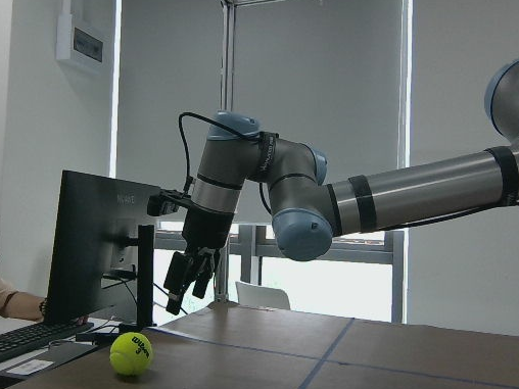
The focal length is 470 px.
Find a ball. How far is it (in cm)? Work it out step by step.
Position in the image: (132, 353)
Opposite edges: (109, 353), (152, 353)
Size in pixels = 152 − 109 = 43 px
Physical size ≈ 6.9 cm
Distance from the camera = focal length × physical size / size in pixels = 470 × 6.9 / 43 = 75.4 cm
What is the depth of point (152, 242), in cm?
118.1
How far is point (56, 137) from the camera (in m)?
2.463
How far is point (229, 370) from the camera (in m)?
0.819
